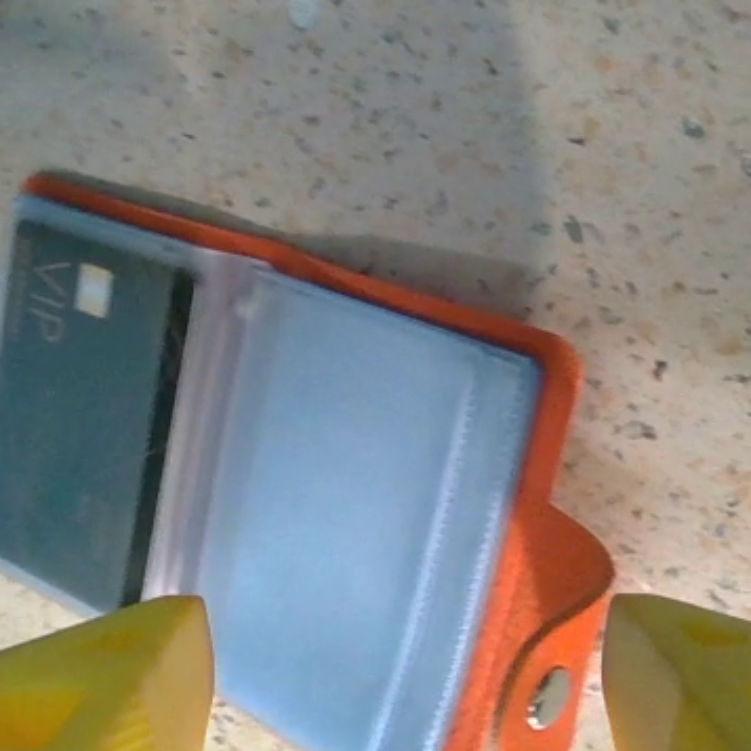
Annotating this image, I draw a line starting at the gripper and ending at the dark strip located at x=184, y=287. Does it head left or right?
left
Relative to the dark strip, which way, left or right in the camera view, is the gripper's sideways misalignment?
right
